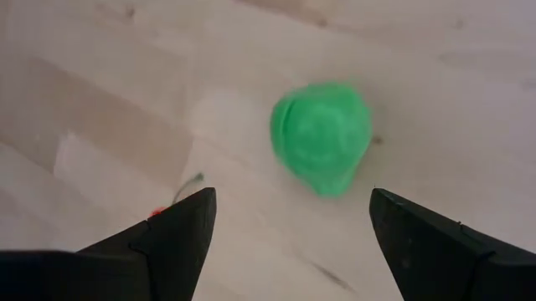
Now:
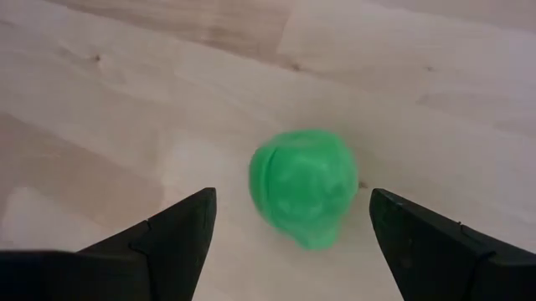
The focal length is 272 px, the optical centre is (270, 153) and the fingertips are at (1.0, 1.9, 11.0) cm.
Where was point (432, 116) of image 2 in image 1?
[453, 74]
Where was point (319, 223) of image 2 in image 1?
[331, 171]
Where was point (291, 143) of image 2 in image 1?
[309, 97]
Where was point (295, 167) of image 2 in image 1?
[312, 119]
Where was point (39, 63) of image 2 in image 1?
[80, 18]
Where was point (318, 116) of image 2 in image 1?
[340, 73]
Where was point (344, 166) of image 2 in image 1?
[359, 121]
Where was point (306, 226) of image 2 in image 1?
[319, 173]
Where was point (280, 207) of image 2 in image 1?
[297, 154]
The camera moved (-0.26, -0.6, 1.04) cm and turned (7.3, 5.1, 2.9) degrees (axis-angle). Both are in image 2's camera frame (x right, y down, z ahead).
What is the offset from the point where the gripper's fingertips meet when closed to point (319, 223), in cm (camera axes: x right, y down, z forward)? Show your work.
Same point in image 1: (331, 171)
Lens distortion: small
With the camera's turn undone = (331, 171) rotated by (-7.3, -5.1, -2.9) degrees = (308, 203)
Disparity in y = 203 - 223 = -20 px
Pixels from centre = 203 - 153 = 50 px
Depth = (focal length × move down - pixels from centre × move ahead) / disparity = (272 × (-0.6) - 50 × 1.04) / (-20) = (-163.2 - 52) / (-20) = -215.2 / (-20) = 10.8 cm
Right of the camera = (x - centre x) × depth / focal length = (319 - 270) × 10.8 / 272 = 1.9 cm
Down from the camera = (y - centre y) × depth / focal length = (223 - 153) × 10.8 / 272 = 2.8 cm
From the fingertips = (right, down, depth) - fingertips = (1.9, 2.8, 10.8) - (1.0, 1.9, 11.0) = (0.9, 0.9, -0.2) cm
Between the fingers? yes
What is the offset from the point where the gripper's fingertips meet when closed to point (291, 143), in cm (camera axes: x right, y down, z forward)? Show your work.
Same point in image 1: (309, 97)
Lens distortion: small
With the camera's turn undone = (309, 97) rotated by (-7.3, -5.1, -2.9) degrees = (282, 131)
Disparity in y = 131 - 143 = -12 px
Pixels from centre = 131 - 153 = -22 px
Depth = (focal length × move down - pixels from centre × move ahead) / disparity = (272 × (-0.6) - (-22) × 1.04) / (-12) = (-163.2 - (-22.88)) / (-12) = -140.32 / (-12) = 11.7 cm
Right of the camera = (x - centre x) × depth / focal length = (291 - 270) × 11.7 / 272 = 0.9 cm
Down from the camera = (y - centre y) × depth / focal length = (143 - 153) × 11.7 / 272 = -0.4 cm
From the fingertips = (right, down, depth) - fingertips = (0.9, -0.4, 11.7) - (1.0, 1.9, 11.0) = (-0.1, -2.3, 0.7) cm
Between the fingers? no
